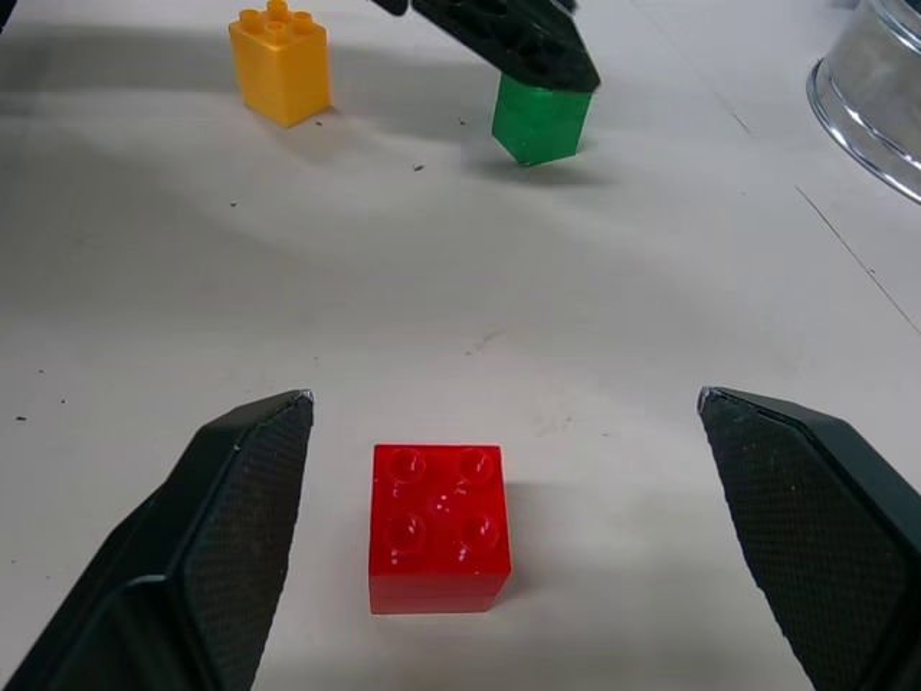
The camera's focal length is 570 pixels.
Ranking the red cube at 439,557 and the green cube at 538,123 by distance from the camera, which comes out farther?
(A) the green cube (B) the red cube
(A) the green cube

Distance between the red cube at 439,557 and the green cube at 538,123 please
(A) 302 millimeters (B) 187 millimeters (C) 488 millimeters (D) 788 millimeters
(B) 187 millimeters

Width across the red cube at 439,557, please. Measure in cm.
2.9 centimeters

